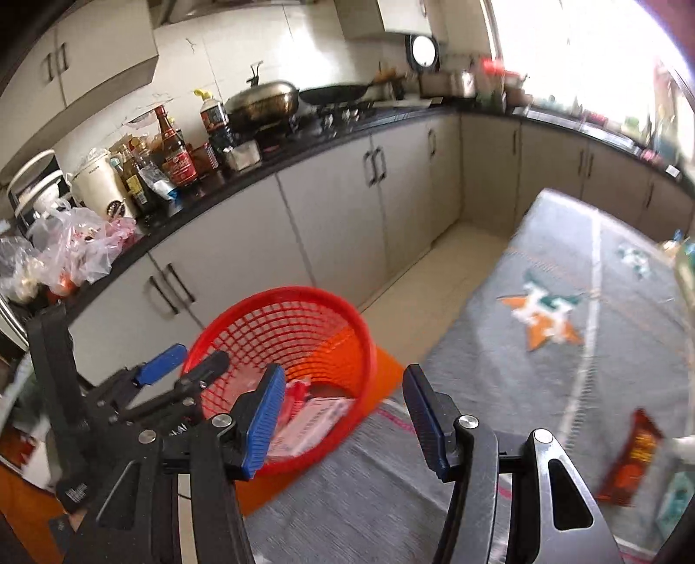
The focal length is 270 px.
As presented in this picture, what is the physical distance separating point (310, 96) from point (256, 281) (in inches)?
31.70

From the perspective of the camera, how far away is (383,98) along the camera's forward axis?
4.272 ft

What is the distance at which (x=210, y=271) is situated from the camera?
636mm

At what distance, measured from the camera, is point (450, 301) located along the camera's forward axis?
1.161 m

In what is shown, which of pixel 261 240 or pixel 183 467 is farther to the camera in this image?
pixel 261 240

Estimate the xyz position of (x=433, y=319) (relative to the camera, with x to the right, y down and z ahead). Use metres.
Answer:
(0.396, 0.085, 1.115)

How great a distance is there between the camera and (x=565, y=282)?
0.749 feet

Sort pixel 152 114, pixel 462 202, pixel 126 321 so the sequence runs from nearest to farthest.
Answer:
1. pixel 126 321
2. pixel 152 114
3. pixel 462 202

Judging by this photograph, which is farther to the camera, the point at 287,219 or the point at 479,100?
the point at 479,100

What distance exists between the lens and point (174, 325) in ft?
2.012

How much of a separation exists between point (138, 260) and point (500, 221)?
5.579 ft

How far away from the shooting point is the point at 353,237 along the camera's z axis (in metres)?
0.963

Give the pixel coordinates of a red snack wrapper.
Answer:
(629, 459)

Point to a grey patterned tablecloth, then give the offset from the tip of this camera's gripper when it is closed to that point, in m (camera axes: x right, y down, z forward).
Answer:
(543,390), offset (0.161, 0.037, 0.032)

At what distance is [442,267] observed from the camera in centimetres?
132.8

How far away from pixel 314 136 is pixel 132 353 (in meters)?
0.845

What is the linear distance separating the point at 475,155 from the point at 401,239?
2.313 ft

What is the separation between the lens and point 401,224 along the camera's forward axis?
1.136 meters

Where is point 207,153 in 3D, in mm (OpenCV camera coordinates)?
(-459, -496, 718)
